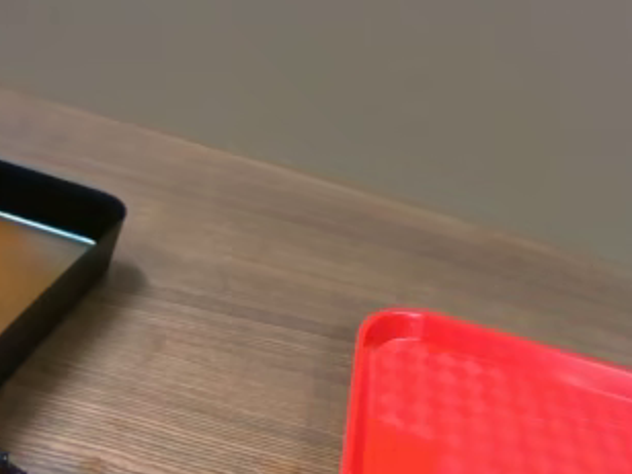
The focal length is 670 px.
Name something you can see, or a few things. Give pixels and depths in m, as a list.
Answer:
- pan [15, 220]: 0.424 m

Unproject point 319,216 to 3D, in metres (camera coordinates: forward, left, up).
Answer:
(0.546, -0.003, 0.016)

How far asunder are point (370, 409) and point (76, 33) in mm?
416

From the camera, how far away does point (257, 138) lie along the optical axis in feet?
1.98

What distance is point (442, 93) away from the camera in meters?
0.56

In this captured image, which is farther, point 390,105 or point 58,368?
point 390,105

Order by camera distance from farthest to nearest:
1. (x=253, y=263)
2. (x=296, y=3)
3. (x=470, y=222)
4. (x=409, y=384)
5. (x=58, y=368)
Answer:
(x=470, y=222)
(x=296, y=3)
(x=253, y=263)
(x=409, y=384)
(x=58, y=368)

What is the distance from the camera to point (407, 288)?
0.48 metres

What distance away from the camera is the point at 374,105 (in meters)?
0.58

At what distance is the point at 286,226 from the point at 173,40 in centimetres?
19.4

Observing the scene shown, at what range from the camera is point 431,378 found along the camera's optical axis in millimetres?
395

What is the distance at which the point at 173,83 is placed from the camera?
0.59m

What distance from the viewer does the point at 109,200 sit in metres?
0.40

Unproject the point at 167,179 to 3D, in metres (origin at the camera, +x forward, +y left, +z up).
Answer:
(0.534, 0.115, 0.044)

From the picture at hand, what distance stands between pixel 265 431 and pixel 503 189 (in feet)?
1.18

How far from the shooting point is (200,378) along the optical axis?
1.154 feet

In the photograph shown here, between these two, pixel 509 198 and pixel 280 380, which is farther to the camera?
pixel 509 198

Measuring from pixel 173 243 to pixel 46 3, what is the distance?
26.2 cm
